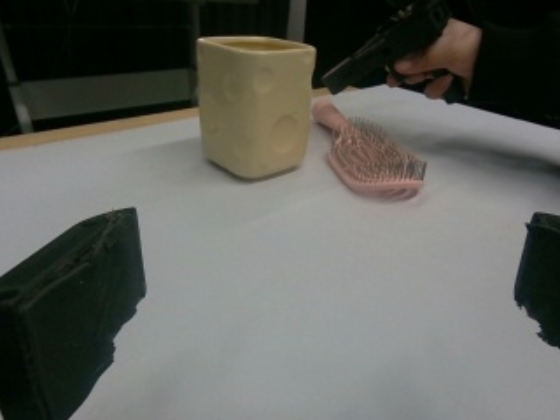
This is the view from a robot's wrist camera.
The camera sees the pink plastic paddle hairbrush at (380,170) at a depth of 35.4 cm.
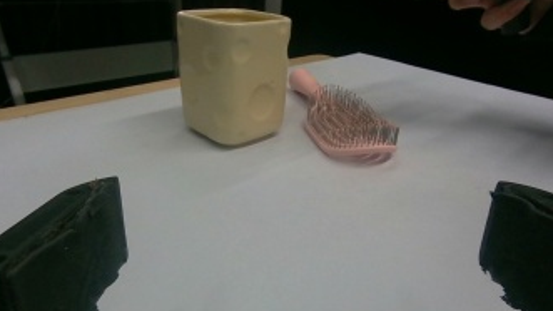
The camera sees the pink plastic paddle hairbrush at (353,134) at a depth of 35.3 cm.
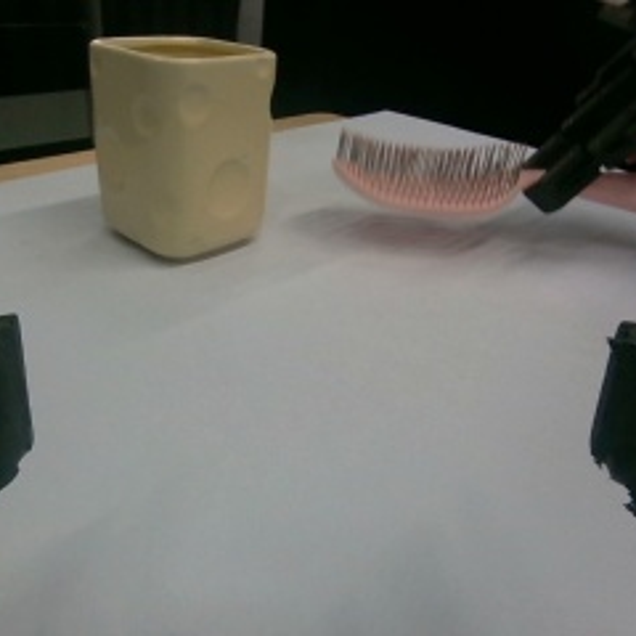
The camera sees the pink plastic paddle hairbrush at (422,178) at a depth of 35.6 cm.
